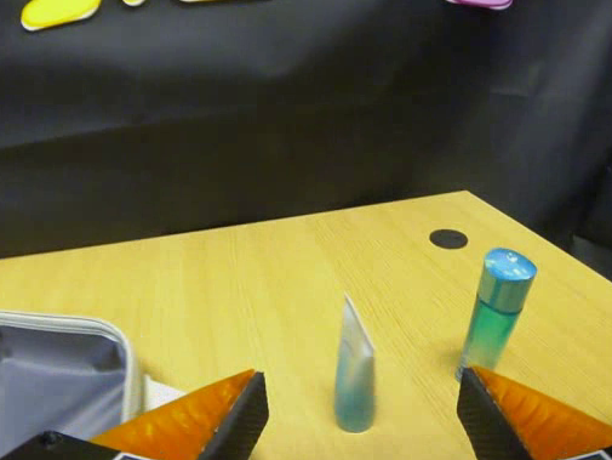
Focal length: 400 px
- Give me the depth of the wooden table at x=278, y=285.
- 16.4 in
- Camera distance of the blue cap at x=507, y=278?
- 8.0 in
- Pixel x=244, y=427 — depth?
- 4.4 in
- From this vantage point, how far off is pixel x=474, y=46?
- 19.0 in
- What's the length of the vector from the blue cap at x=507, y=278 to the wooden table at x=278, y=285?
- 10.4 in
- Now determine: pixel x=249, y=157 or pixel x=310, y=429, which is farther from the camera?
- Pixel x=249, y=157
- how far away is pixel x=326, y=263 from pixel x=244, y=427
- 13.4 in
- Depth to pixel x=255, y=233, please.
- 20.1 in
